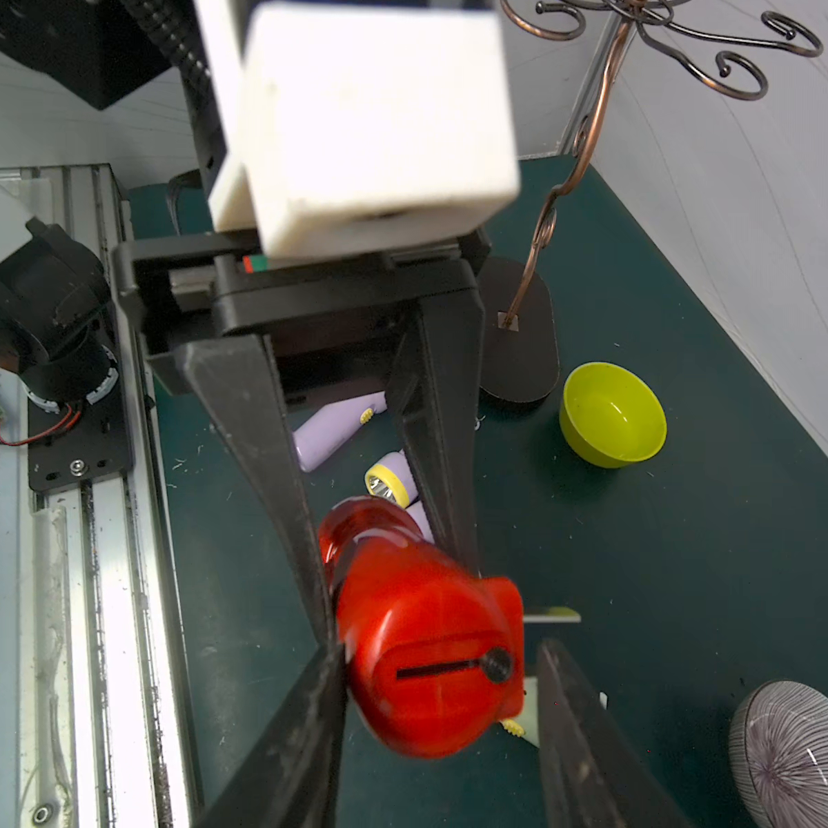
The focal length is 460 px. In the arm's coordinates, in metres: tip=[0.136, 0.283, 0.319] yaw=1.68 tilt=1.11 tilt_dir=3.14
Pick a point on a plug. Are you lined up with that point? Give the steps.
Plug: pixel (445, 673)
Spot straight below the gripper: (437, 668)
Offset right in the picture: about 0.002 m
Offset up in the picture: about -0.001 m
Picture right, in the arm's axes = (cos(yaw), sin(yaw)) = (cos(1.68), sin(1.68)) = (-0.109, 0.994)
Picture up, in the arm's axes = (-sin(yaw), cos(yaw)) = (-0.994, -0.109)
Move = offset right * picture right + offset up * picture up = 0.002 * (-0.109, 0.994) + (-0.001) * (-0.994, -0.109) = (0.001, 0.002) m
New position = tip + move = (0.136, 0.283) + (0.001, 0.002) = (0.137, 0.285) m
Length of the move = sqrt(0.001^2 + 0.002^2) = 0.002 m
Lined up (within 0.02 m)? 0.002 < 0.02, so yes
